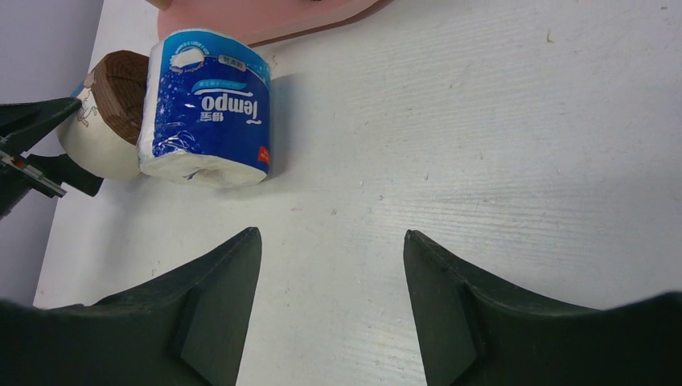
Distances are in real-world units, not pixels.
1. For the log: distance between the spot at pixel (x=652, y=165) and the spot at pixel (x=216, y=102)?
approximately 28.4 cm
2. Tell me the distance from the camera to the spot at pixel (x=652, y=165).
approximately 18.1 cm
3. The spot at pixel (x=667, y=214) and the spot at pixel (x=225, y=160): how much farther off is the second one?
approximately 10.4 cm
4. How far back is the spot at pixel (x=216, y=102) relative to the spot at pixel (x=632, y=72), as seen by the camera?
approximately 8.3 cm
